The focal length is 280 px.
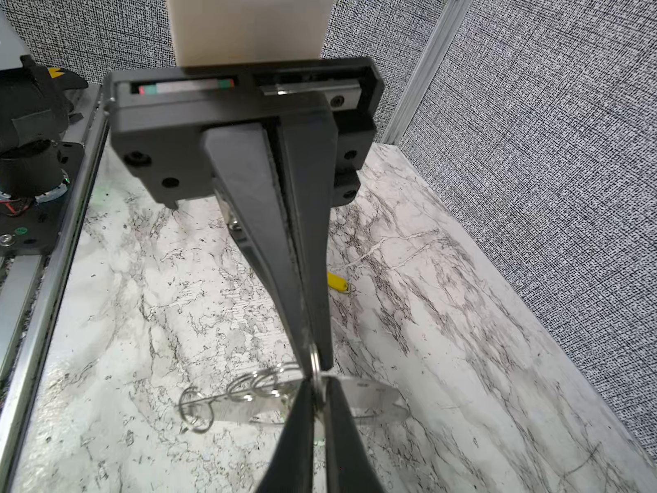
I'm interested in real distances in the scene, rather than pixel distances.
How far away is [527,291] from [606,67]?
38.5 cm

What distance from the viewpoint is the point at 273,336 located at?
13.17 inches

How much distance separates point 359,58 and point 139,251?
353 mm

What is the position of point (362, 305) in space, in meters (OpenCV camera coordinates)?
(0.049, 0.079, 0.410)

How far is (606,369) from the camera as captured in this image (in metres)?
0.478

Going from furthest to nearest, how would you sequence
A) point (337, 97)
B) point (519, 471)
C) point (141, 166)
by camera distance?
point (519, 471)
point (337, 97)
point (141, 166)

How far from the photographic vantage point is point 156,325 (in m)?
0.298

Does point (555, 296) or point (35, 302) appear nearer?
point (35, 302)

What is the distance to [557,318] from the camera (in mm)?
535

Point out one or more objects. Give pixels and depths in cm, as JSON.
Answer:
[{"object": "yellow key", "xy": [337, 282], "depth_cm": 41.4}]

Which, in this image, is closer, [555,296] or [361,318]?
[361,318]

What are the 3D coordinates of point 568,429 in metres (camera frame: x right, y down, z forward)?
(0.328, 0.233, 0.396)

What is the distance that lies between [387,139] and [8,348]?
2.952ft

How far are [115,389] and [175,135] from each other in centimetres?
27.0

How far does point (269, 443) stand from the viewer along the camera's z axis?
0.879 feet

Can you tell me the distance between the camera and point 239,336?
0.321 metres

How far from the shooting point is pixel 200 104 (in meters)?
0.087

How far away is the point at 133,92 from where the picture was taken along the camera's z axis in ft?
0.281
